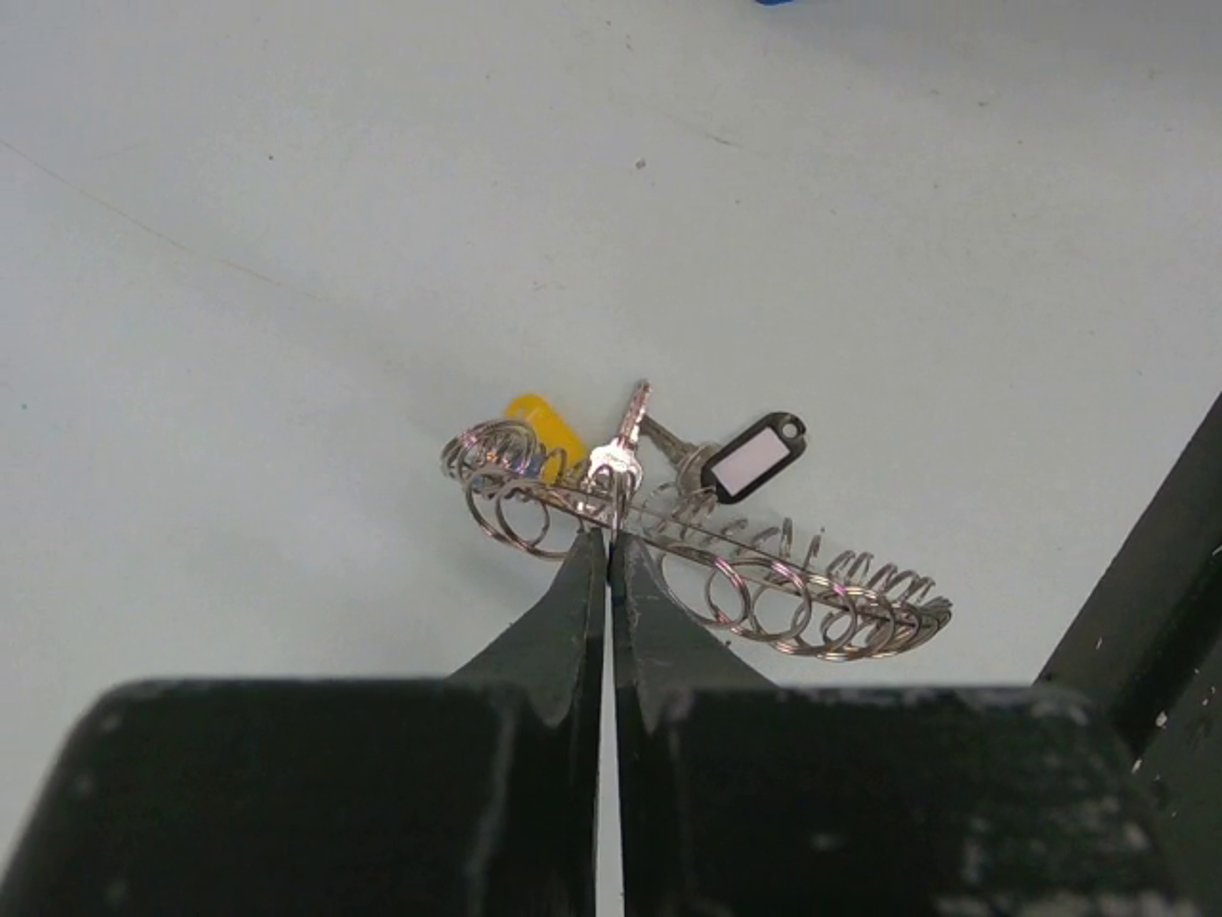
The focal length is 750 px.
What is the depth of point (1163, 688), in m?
0.276
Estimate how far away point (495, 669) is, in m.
0.084
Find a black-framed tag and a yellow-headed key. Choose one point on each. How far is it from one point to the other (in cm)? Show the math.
Black-framed tag: at (753, 457), depth ≈ 30.3 cm
Yellow-headed key: at (541, 423), depth ≈ 31.3 cm
Difference across the image ≈ 8.8 cm
Depth difference = 31.3 - 30.3 = 1.0 cm
Total distance = √(difference across the image² + depth difference²) = √(8.8² + 1.0²) = 8.9 cm
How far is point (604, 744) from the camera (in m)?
0.085
